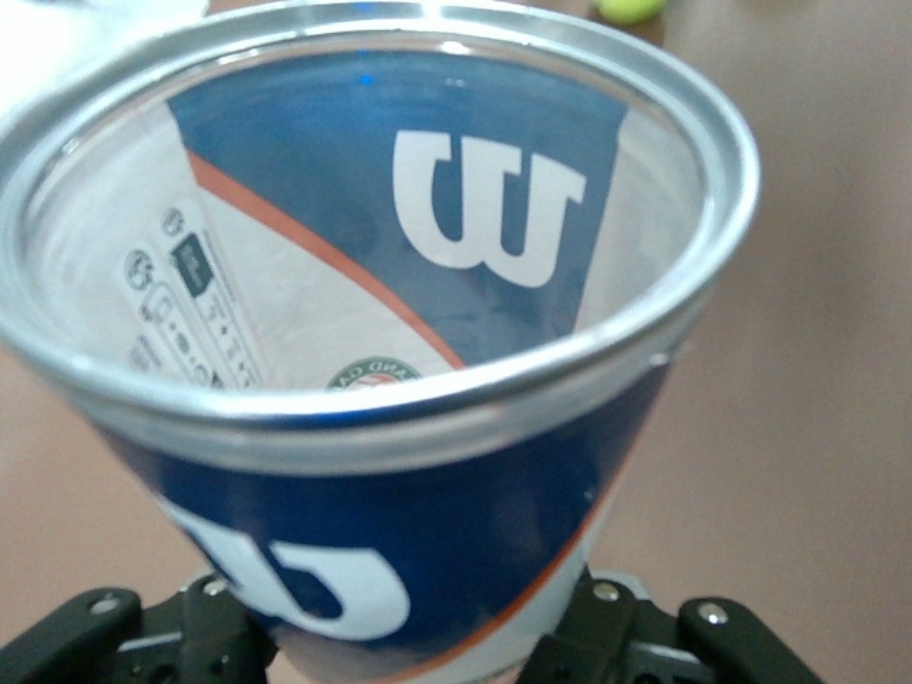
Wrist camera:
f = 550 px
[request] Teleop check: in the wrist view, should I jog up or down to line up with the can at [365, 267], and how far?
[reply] Up 0.085 meters.
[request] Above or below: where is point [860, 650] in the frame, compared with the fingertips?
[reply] Below.
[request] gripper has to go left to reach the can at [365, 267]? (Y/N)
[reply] Y.
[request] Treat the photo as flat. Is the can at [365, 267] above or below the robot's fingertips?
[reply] Above.
